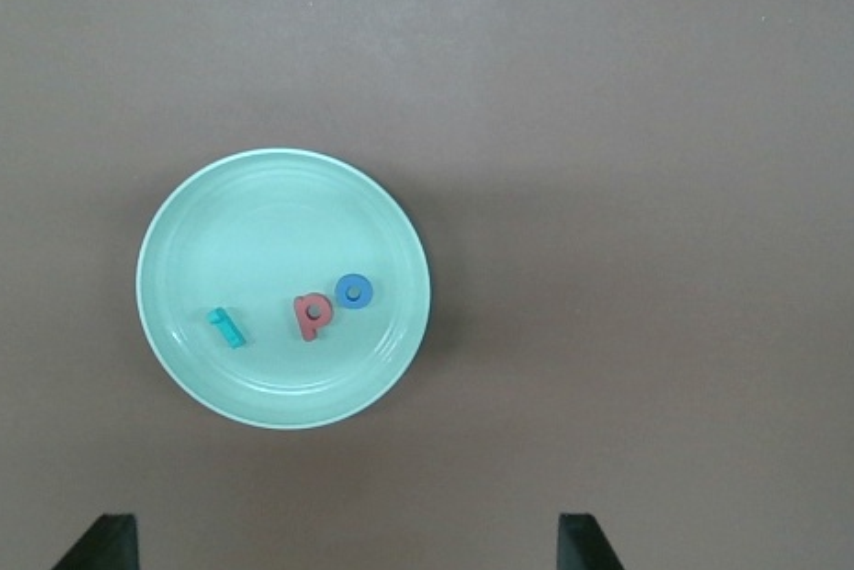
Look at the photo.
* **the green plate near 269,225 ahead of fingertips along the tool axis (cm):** 33.4
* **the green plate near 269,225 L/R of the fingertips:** left
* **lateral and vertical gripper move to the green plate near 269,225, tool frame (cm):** 7.7 left / 5.7 up
